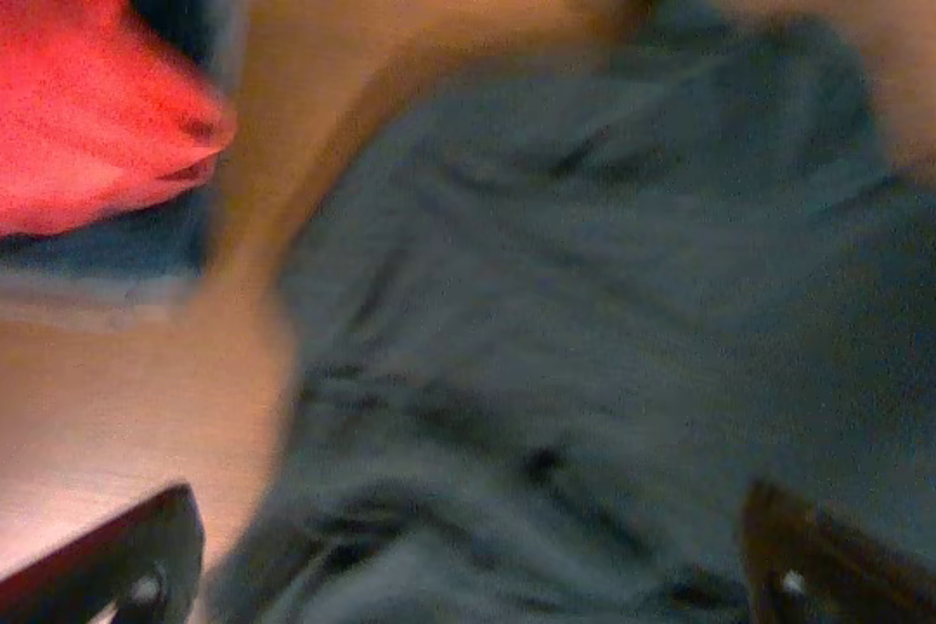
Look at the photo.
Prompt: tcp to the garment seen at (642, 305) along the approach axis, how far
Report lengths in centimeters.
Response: 19.8

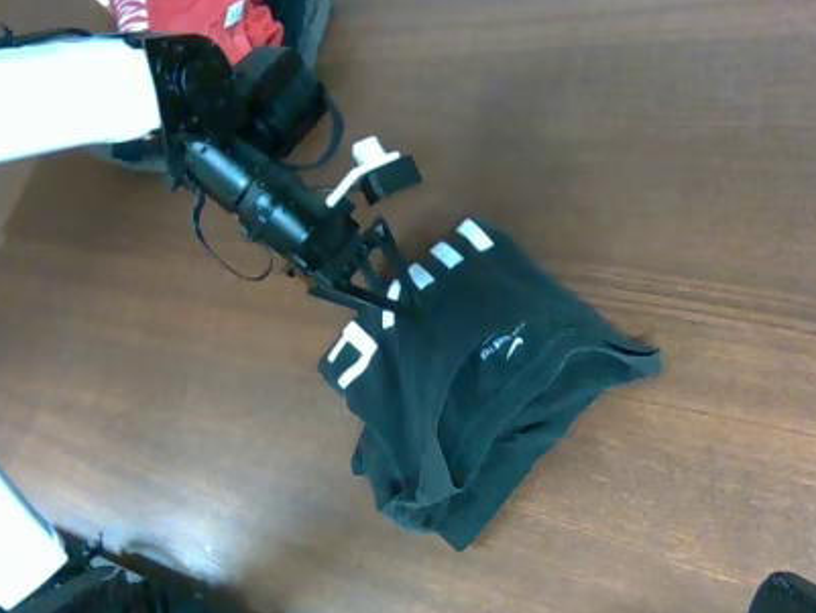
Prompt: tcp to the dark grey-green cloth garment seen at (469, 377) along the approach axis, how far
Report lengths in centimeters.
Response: 38.2

